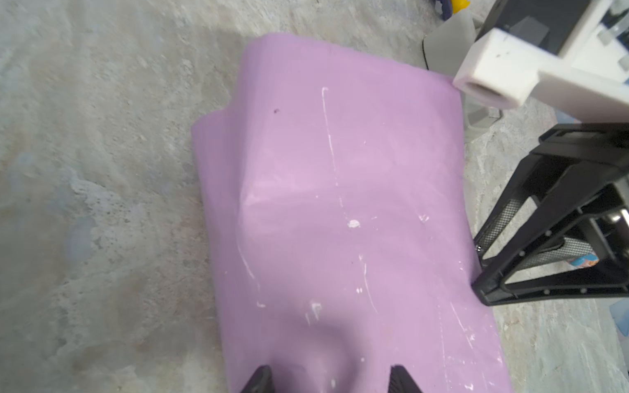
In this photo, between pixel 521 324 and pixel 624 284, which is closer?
pixel 624 284

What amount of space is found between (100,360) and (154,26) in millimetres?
175

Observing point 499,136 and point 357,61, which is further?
point 499,136

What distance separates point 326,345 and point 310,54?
0.114m

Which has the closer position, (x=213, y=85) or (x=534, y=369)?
(x=213, y=85)

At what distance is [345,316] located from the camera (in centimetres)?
10.8

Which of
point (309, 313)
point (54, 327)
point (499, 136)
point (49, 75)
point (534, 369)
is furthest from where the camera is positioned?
point (499, 136)

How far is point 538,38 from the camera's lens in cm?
12.0

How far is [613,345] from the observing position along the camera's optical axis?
0.409 m

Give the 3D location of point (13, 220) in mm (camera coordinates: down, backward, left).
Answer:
(10, -130, 131)

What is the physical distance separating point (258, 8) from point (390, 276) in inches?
8.26

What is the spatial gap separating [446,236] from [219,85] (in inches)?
6.62

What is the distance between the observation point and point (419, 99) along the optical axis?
150 mm

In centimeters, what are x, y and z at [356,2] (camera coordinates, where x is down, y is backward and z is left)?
(-17.7, -28.6, -4.2)

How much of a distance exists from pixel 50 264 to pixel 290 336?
0.116 meters

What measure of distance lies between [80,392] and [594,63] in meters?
0.274

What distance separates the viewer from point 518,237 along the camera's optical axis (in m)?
0.135

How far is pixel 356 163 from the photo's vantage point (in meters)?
0.127

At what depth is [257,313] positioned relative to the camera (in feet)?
0.328

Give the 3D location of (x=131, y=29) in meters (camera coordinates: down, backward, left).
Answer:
(-0.090, -0.177, 0.105)

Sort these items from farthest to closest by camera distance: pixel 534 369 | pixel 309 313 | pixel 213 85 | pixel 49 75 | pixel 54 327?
pixel 534 369
pixel 213 85
pixel 49 75
pixel 54 327
pixel 309 313

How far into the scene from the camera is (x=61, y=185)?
0.465ft

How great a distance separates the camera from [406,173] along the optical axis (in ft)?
0.461
